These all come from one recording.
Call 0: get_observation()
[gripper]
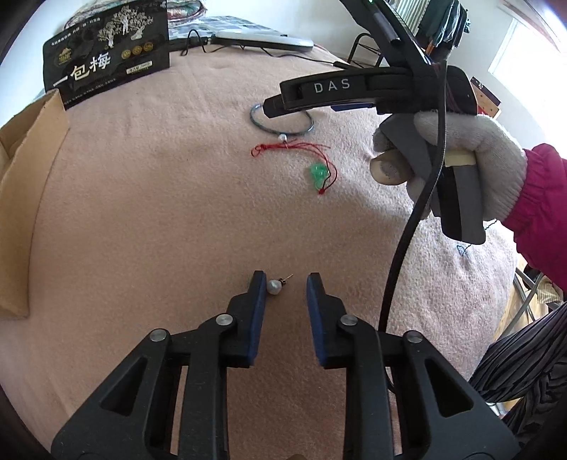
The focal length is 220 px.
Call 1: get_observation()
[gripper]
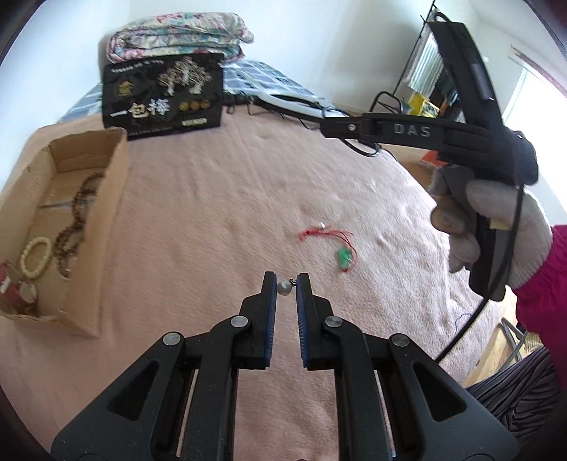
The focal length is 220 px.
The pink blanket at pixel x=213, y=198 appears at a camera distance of 10 in.
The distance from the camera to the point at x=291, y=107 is 19 in.
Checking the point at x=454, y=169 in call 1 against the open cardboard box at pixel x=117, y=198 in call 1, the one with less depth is the point at x=454, y=169 in call 1.
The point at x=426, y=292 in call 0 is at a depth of 6 in.
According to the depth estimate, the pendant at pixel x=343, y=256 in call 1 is 10 in from the camera.
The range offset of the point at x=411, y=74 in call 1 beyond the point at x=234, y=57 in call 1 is 19 in.
